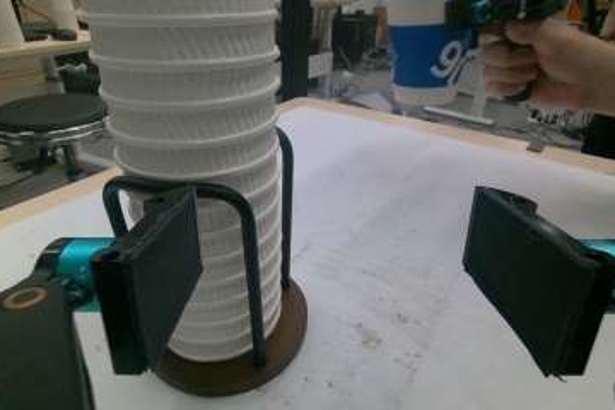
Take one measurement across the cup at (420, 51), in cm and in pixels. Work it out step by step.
Physical span ≈ 5.9 cm
Endpoints: (395, 54), (467, 48)
Span in the image = √((467 - 395)² + (54 - 48)²) = 72 px
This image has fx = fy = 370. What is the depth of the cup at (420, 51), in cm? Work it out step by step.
Distance from the camera = focal length × physical span / span in the image = 370 × 5.9 / 72 = 30.3 cm
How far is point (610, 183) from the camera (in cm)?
45.6
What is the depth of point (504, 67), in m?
0.35
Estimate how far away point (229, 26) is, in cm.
13.3
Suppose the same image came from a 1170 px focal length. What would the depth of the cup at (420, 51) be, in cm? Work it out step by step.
Distance from the camera = focal length × physical span / span in the image = 1170 × 5.9 / 72 = 95.9 cm
